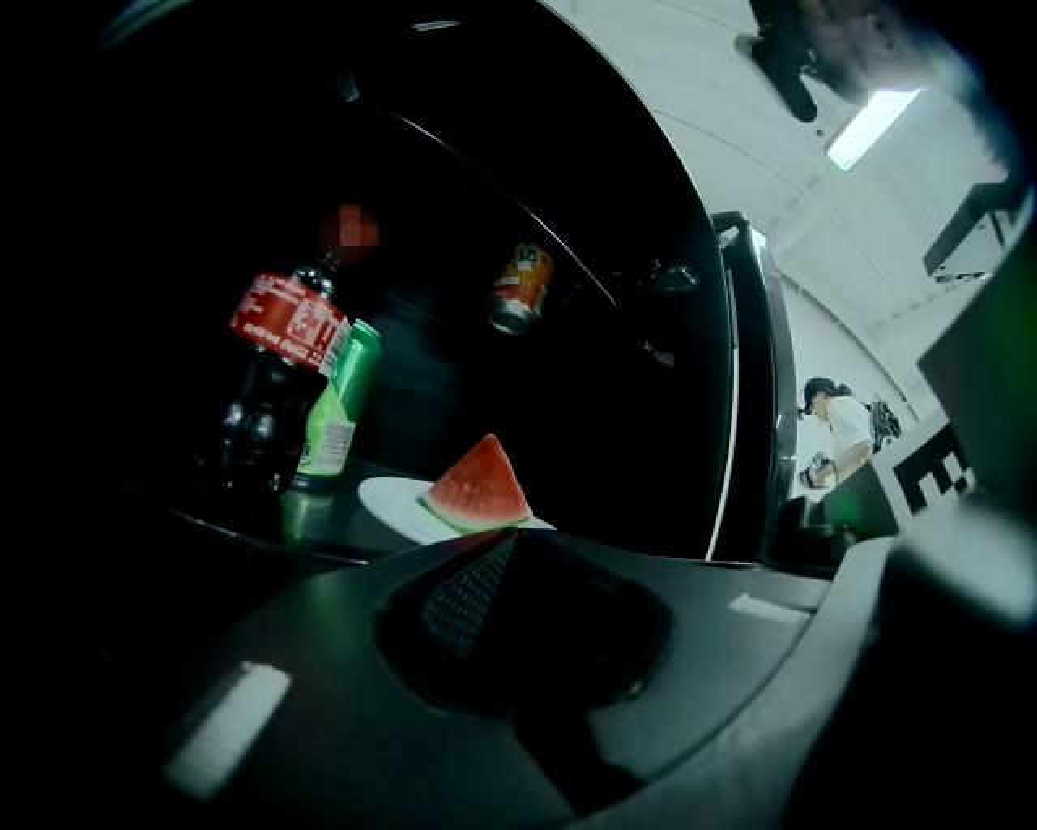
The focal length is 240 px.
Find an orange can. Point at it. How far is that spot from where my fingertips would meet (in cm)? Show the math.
Where the fingertips would meet: pixel (537, 522), depth ≈ 11.0 cm
Orange can: pixel (524, 289), depth ≈ 24.3 cm
Ahead = object depth - fingertip depth = 24.3 - 11.0 = 13.3 cm
Right of the fingertips ≈ -0.4 cm
Down from the fingertips ≈ -18.1 cm
Total distance = √(ahead² + right² + down²) = √(13.3² + (-0.4)² + (-18.1)²) = 22.5 cm
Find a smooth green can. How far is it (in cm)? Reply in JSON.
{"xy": [337, 407], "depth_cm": 14.1}
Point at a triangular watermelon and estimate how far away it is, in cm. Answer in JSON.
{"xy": [480, 488], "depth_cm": 15.5}
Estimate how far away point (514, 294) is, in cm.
24.0
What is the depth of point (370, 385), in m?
0.168
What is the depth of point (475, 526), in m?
0.151
